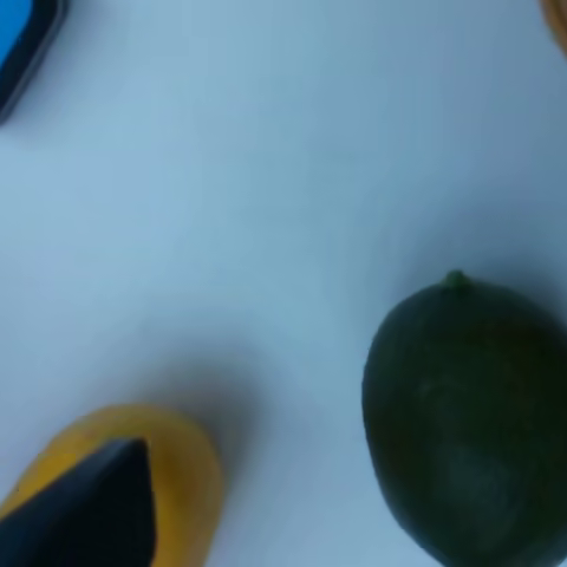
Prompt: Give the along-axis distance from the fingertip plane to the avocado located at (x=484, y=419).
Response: 27 millimetres

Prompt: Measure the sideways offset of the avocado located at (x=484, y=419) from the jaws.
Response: 18 millimetres right

